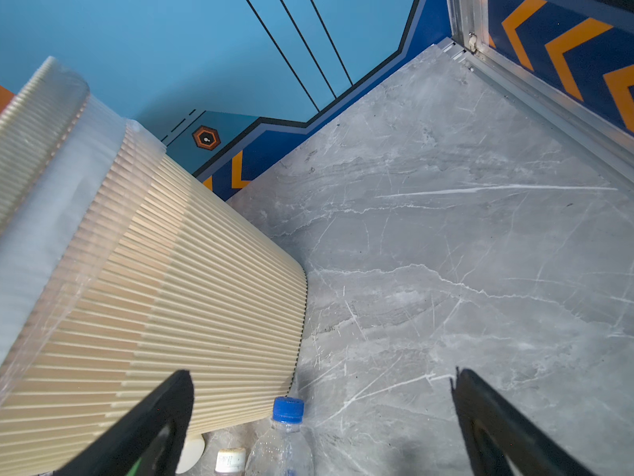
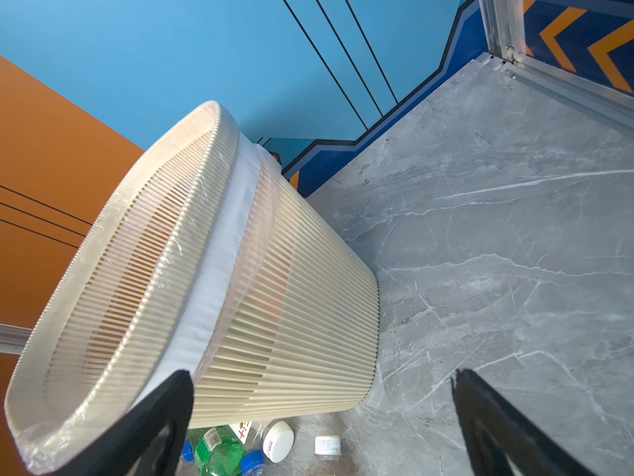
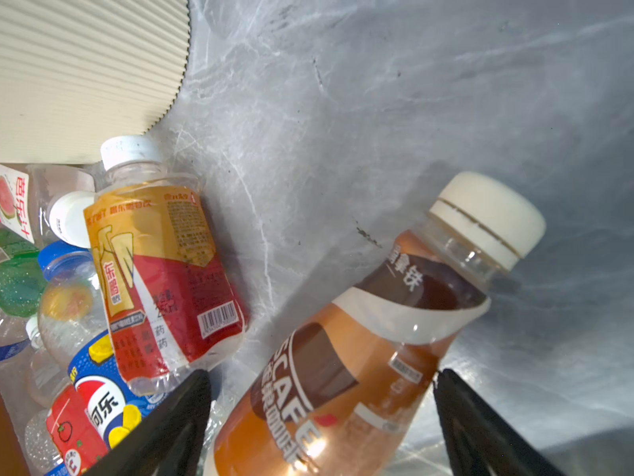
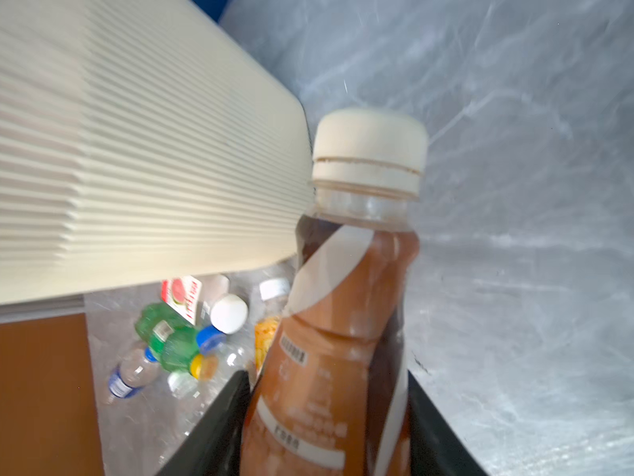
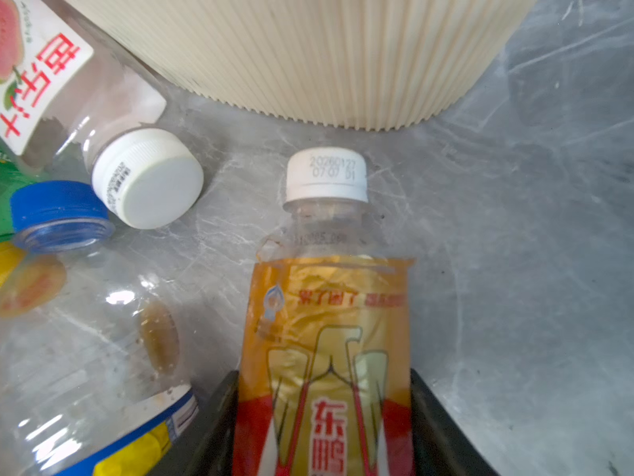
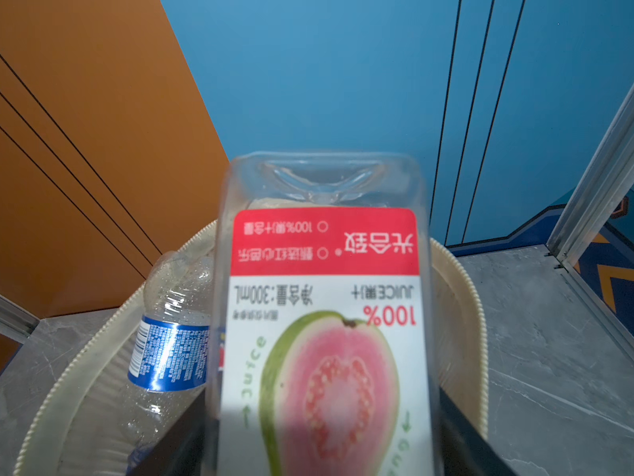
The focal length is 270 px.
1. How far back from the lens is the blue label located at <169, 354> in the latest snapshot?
194 mm.
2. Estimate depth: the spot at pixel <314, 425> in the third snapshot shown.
80 mm.
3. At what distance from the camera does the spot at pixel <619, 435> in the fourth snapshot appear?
154 mm.
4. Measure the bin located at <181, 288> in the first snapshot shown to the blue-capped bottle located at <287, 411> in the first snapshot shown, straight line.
164 mm.
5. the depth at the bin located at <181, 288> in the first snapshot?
205 mm.
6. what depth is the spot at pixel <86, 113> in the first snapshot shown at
163 mm.
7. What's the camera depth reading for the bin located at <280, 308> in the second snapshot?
214 mm.
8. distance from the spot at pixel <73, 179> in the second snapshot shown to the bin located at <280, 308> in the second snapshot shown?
499 mm.
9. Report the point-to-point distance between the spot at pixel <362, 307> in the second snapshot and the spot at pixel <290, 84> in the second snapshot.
362 mm.
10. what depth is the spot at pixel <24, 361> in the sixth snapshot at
571 mm.
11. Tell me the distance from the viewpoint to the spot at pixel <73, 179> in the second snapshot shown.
475 mm.
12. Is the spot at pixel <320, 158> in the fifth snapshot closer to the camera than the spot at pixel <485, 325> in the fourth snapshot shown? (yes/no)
Yes.
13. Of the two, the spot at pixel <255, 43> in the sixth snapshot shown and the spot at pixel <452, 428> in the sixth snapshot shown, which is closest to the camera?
The spot at pixel <452, 428> in the sixth snapshot shown.
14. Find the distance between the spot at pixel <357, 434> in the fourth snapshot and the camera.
63 mm.
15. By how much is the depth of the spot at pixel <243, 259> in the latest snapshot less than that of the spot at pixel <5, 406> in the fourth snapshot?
510 mm.
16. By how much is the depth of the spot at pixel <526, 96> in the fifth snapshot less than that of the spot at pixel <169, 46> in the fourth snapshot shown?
49 mm.
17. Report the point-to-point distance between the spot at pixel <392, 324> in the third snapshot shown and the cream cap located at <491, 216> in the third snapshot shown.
44 mm.
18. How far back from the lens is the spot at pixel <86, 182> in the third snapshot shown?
237 mm.
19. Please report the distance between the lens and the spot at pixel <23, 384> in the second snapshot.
232 mm.
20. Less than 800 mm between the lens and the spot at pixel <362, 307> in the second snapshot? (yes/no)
Yes.
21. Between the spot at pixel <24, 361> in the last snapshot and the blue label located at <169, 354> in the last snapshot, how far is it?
649 mm.
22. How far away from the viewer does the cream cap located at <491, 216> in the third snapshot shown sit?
81 mm.
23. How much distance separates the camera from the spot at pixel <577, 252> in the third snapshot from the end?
167 mm.
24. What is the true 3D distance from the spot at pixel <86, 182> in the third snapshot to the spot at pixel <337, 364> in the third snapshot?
272 mm.
